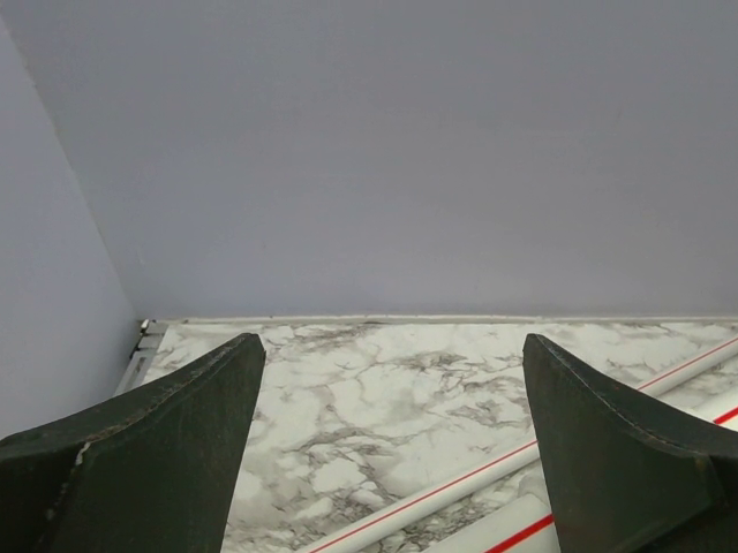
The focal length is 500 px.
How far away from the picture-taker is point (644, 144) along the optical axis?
588 millimetres

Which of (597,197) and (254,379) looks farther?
(597,197)

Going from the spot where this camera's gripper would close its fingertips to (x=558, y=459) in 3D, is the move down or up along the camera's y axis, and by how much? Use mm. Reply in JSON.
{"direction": "down", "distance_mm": 22}

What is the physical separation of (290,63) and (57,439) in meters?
0.540

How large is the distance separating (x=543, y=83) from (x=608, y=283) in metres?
0.336

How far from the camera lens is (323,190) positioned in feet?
2.126

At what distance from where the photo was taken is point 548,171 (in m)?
0.616

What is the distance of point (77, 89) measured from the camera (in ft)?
1.907

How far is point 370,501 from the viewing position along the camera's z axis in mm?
536

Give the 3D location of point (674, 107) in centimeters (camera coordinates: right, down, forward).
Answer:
(36.1, -20.0, 55.7)

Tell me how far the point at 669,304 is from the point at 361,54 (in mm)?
600

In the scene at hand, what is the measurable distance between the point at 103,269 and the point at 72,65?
0.265 m

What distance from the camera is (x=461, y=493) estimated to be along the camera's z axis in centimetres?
52.5

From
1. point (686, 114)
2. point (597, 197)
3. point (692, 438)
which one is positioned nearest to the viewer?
point (692, 438)

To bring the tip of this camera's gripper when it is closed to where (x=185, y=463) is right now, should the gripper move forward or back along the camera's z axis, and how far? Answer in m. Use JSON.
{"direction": "back", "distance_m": 0.049}

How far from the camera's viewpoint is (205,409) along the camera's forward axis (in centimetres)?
10.9

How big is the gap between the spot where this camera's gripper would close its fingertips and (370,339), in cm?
59.0

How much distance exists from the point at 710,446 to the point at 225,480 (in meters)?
0.103

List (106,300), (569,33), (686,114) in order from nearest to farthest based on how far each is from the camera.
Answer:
(569,33) < (686,114) < (106,300)

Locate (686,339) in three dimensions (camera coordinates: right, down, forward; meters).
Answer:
(0.486, 0.096, 0.715)

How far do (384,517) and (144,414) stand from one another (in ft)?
1.539

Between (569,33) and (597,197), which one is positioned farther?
(597,197)

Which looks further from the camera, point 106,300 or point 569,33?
point 106,300

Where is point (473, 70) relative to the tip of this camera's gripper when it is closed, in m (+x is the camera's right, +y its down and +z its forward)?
(0.109, -0.248, 0.395)

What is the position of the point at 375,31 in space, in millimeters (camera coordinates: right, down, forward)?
(8, -257, 525)

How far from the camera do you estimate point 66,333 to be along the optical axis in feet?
2.049

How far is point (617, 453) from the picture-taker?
0.079 meters
